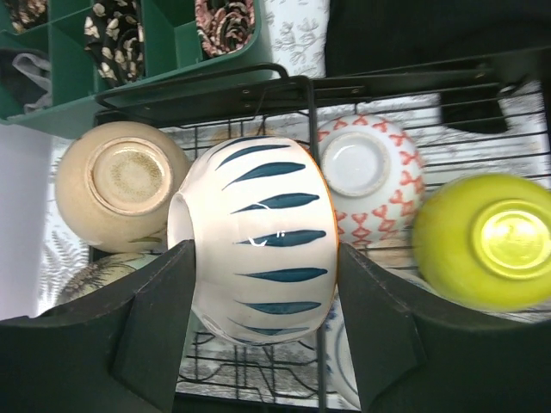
To grasp the striped bowl at 251,201, the gripper must open about 5.9 cm.
The camera's distance to the beige bowl at 121,174 comes out to 24.8 cm.
In the real world, the longest dimension of the striped bowl at 251,201 is about 9.5 cm.
In this image, the depth of the dish rack at 280,378 is roughly 32.3 cm.
When the striped bowl at 251,201 and the lime-green bowl at 483,230 are compared by distance to the camera, the closer is the striped bowl.
